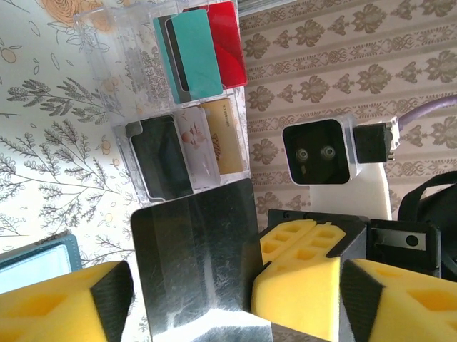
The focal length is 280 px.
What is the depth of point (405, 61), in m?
0.604
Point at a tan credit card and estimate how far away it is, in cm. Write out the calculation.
Position in the image: (223, 130)
Endpoints: (214, 100), (230, 172)
Apparent span = sqrt((230 - 214)^2 + (172 - 100)^2) = 74 px
Actual span ≈ 8.3 cm
Distance = focal length * actual span / apparent span = 280 * 8.3 / 74 = 31.4 cm
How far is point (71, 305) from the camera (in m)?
0.063
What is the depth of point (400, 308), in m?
0.062
